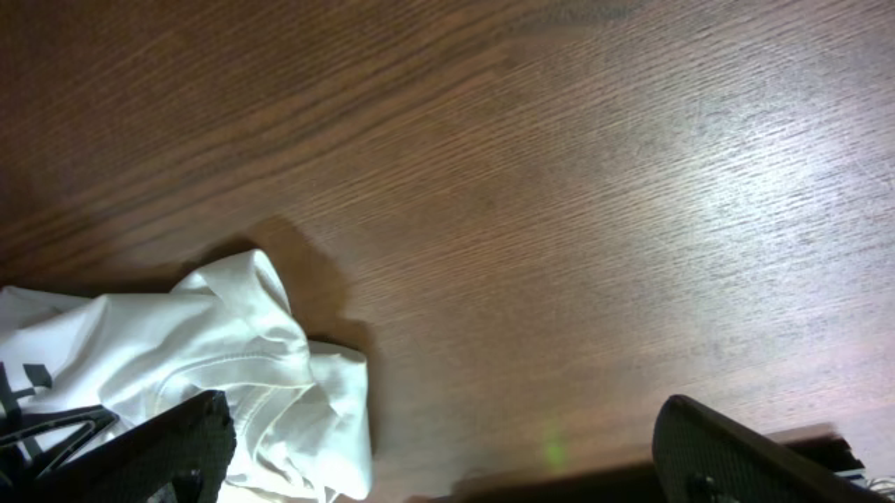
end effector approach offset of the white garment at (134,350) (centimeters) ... 13.7
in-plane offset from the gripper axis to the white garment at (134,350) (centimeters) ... 17.8 to the left, 8.8 down
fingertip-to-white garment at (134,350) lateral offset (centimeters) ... 17.8 to the left
